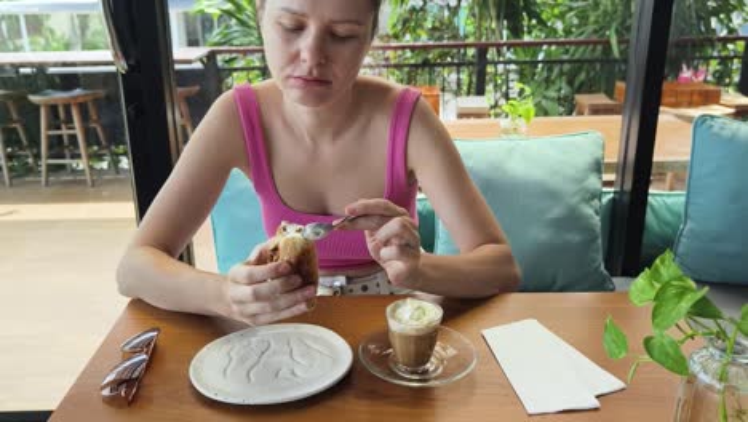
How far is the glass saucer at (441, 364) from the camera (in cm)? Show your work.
Edges: (360, 361), (476, 353)
Real size ≈ 17.9 cm
Size in the image = sqrt((476 - 360)^2 + (361 - 353)^2) = 116 px
Focal length ≈ 620 px
Depth = focal length * real size / size in the image = 620 * 17.9 / 116 = 95.7 cm
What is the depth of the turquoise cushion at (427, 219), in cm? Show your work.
Edges: (423, 195), (430, 252)
Real size ≈ 19.6 cm
Size in the image = sqrt((430 - 423)^2 + (252 - 195)^2) = 57 px
Depth = focal length * real size / size in the image = 620 * 19.6 / 57 = 213.2 cm
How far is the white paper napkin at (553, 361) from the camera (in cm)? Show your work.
Edges: (483, 329), (594, 409)
Real size ≈ 20.5 cm
Size in the image = sqrt((594 - 483)^2 + (409 - 329)^2) = 137 px
Depth = focal length * real size / size in the image = 620 * 20.5 / 137 = 92.8 cm
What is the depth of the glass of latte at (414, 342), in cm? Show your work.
Edges: (413, 298), (413, 376)
Real size ≈ 11.7 cm
Size in the image = 376 - 298 = 78 px
Depth = focal length * real size / size in the image = 620 * 11.7 / 78 = 93.0 cm
